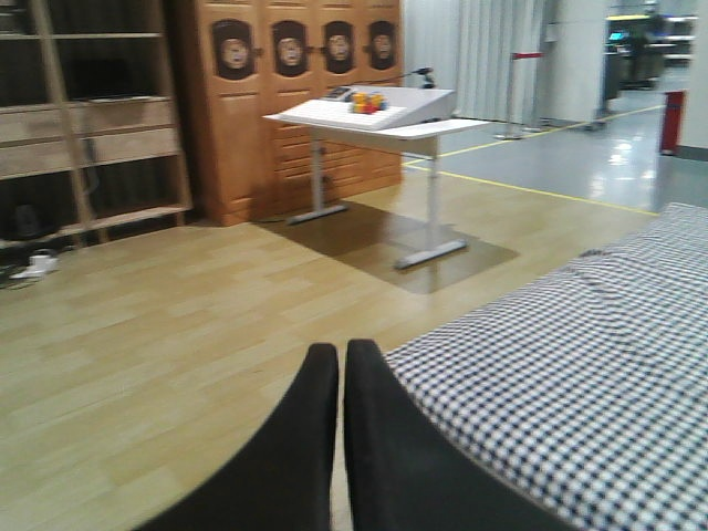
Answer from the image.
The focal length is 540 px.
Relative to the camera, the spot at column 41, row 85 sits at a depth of 3.1 m.
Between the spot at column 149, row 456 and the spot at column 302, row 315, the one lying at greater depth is the spot at column 302, row 315.
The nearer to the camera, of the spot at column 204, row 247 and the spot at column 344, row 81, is the spot at column 204, row 247.
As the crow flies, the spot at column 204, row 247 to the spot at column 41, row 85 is 1.3 m.
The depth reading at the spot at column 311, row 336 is 2.1 m.
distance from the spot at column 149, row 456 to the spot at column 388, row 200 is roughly 2.7 m
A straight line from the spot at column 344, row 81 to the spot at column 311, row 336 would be 2.2 m long.
